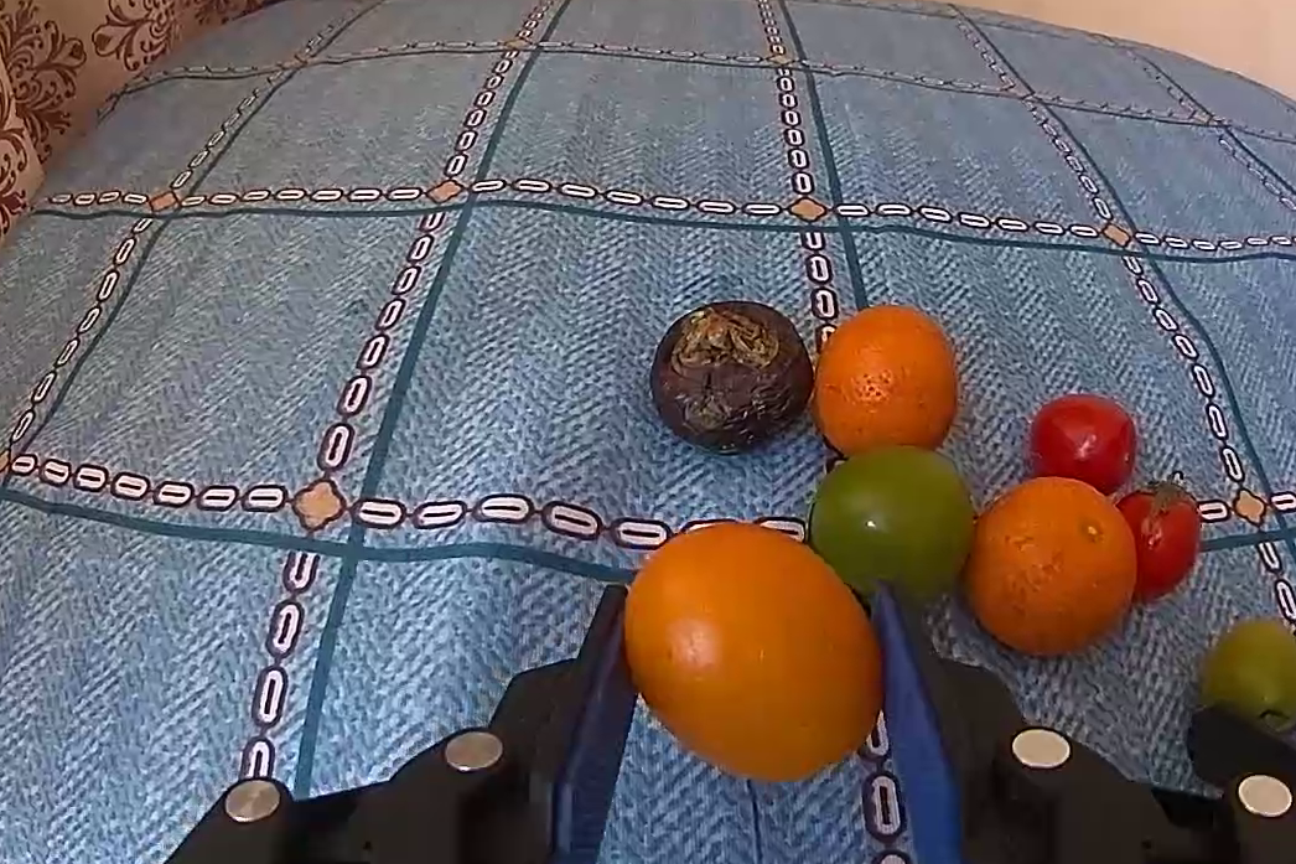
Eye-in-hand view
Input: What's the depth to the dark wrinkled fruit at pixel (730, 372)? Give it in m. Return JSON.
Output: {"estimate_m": 0.178}
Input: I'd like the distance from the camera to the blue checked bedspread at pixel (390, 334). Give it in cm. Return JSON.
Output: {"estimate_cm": 19.7}
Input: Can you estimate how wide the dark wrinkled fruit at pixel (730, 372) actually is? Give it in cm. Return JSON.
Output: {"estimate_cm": 3.9}
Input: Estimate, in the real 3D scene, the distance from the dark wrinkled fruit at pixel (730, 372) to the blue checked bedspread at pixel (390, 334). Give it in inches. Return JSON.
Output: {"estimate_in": 3.9}
